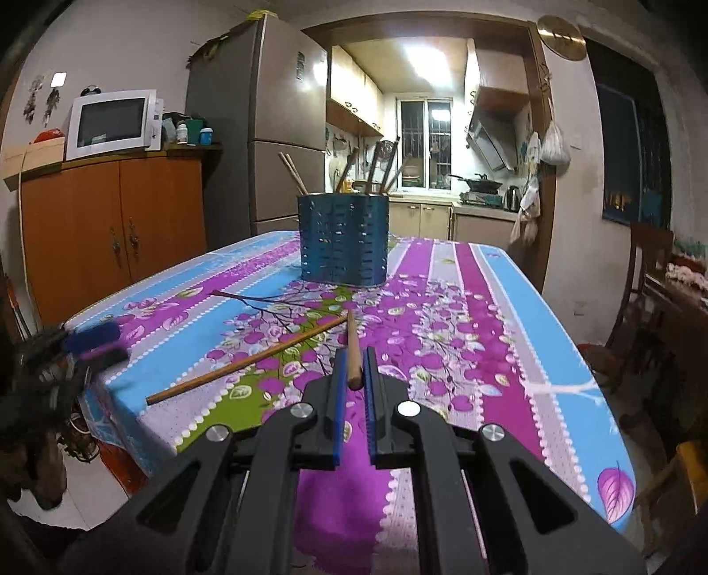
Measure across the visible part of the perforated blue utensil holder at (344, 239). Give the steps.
Physical size ≈ 13.9 cm
Edge pixels: (299, 239), (387, 240)
Size in the image = √((387 − 299)² + (240 − 239)²) = 88 px
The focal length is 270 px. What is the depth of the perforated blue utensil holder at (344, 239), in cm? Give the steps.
Distance = focal length × physical size ÷ size in the image = 270 × 13.9 ÷ 88 = 42.6 cm
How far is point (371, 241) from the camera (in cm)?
38.8
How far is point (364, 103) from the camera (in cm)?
241.8
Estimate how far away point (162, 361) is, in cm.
22.6
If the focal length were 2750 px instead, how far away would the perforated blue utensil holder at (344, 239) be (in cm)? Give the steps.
Distance = focal length × physical size ÷ size in the image = 2750 × 13.9 ÷ 88 = 434.4 cm
